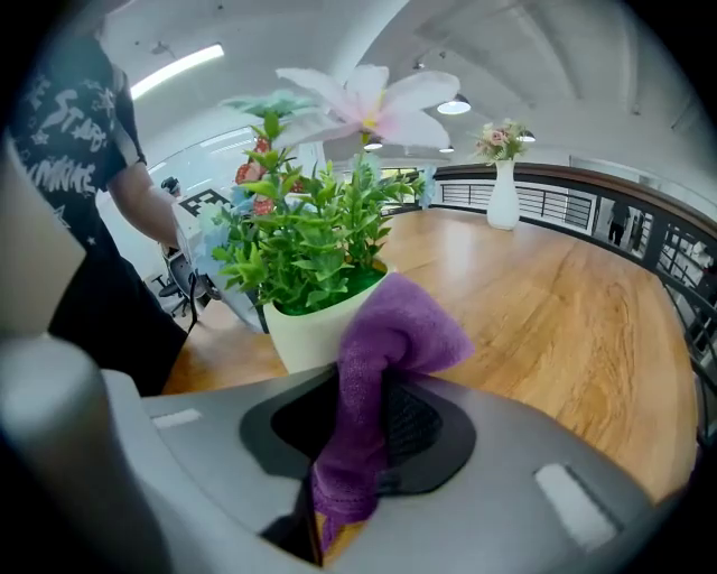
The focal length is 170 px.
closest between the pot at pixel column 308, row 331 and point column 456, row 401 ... Point column 456, row 401
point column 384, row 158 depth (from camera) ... 4270 millimetres
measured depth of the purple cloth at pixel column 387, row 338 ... 98 millimetres
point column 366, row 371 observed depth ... 91 millimetres
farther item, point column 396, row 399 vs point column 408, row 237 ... Point column 408, row 237
